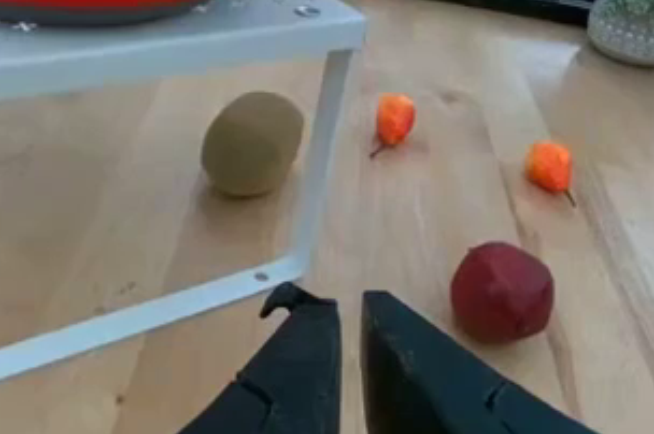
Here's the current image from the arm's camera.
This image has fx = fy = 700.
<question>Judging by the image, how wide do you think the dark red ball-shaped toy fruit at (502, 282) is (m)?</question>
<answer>about 0.045 metres</answer>
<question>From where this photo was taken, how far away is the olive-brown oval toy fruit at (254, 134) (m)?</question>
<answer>about 0.373 metres</answer>
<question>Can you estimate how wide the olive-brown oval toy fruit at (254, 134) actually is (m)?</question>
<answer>about 0.048 metres</answer>
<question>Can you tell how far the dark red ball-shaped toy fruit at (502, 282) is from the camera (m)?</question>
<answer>about 0.310 metres</answer>
